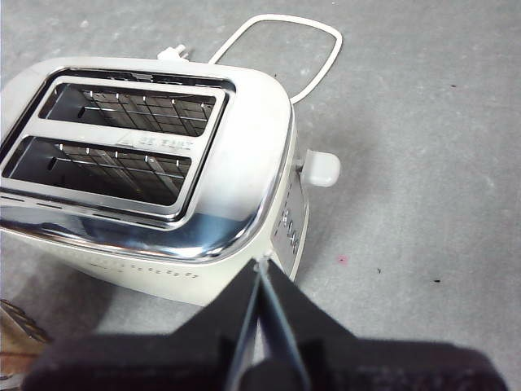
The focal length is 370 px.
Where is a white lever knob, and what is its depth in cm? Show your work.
Location: (321, 170)
Opposite edges: (303, 165), (339, 172)
Apparent size = √((339 − 303)² + (172 − 165)²) = 37 px
Actual size ≈ 2.7 cm
Depth = focal length × actual size ÷ apparent size = 370 × 2.7 ÷ 37 = 27.0 cm
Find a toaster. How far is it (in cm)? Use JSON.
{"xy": [155, 173], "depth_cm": 28.1}
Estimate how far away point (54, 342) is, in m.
0.394
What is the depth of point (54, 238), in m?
0.236
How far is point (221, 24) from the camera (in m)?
0.591
